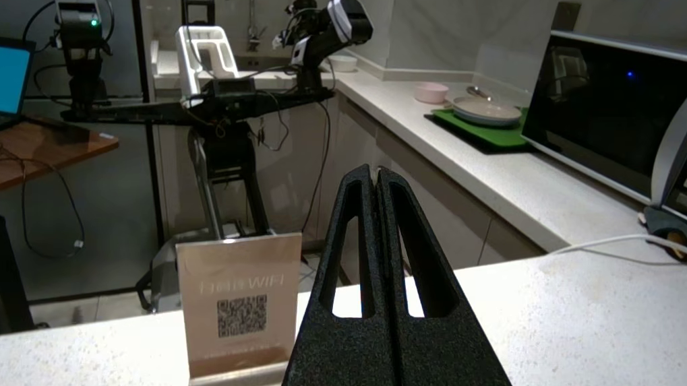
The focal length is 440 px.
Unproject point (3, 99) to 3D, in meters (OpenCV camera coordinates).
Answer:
(-0.851, -0.235, 1.083)

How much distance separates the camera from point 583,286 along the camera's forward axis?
1.998 ft

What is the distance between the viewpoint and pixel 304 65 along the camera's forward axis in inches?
57.38

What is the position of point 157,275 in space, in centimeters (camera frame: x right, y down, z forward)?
(-62.9, 28.1, 146.9)

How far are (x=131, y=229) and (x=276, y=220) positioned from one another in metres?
0.588

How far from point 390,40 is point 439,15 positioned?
0.204 metres

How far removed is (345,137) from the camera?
1685 mm

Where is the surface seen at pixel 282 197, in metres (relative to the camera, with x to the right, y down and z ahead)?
(-0.259, 0.022, 1.889)

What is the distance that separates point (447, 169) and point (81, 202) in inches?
54.34

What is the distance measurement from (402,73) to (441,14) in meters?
0.249

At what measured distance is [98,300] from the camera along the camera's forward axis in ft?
5.667

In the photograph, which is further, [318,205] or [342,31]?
[318,205]

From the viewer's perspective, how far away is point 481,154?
1053mm

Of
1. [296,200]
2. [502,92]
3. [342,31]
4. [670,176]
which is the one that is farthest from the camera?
[296,200]

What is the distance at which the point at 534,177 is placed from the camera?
0.950m

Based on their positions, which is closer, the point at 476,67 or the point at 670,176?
the point at 670,176

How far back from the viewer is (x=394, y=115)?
4.233 feet

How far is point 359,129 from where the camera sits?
5.097 feet

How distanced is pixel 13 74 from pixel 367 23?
0.914m

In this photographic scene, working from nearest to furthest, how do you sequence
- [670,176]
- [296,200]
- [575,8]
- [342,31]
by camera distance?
1. [670,176]
2. [342,31]
3. [575,8]
4. [296,200]

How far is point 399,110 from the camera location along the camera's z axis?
4.391 feet

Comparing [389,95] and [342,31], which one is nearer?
[342,31]

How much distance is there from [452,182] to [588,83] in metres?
0.345
